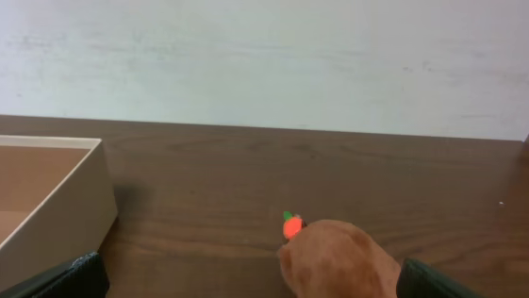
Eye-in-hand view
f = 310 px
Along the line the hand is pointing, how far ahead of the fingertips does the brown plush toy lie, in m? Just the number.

0.09

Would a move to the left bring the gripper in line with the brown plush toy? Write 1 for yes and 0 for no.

0

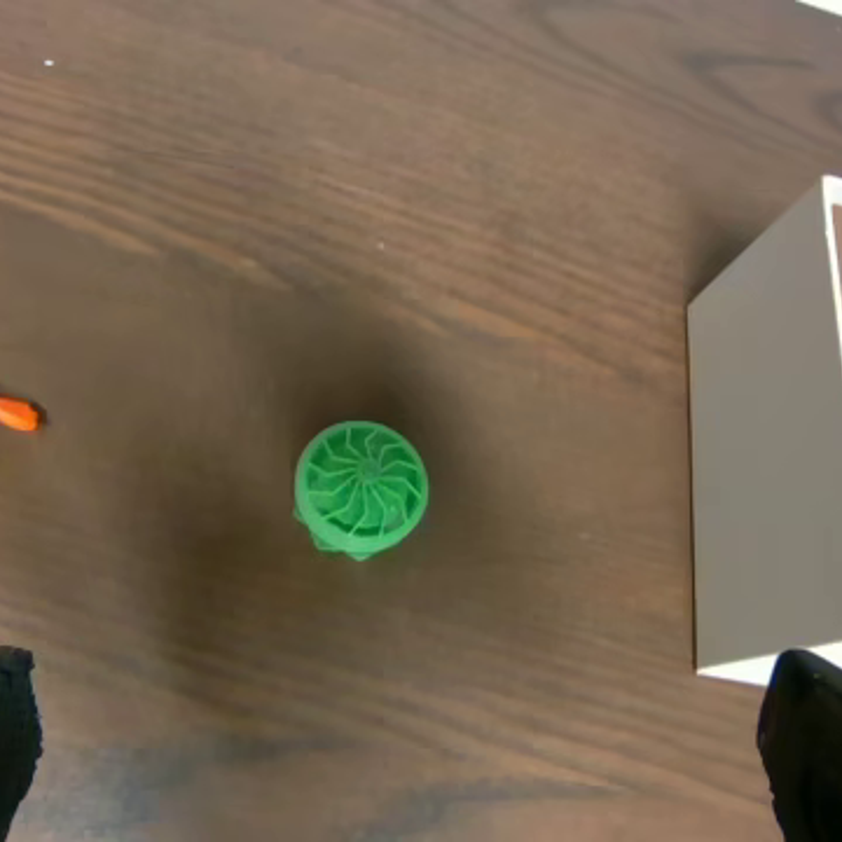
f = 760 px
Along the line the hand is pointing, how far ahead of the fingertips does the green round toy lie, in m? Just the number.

0.18

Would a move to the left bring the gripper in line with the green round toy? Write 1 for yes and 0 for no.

1

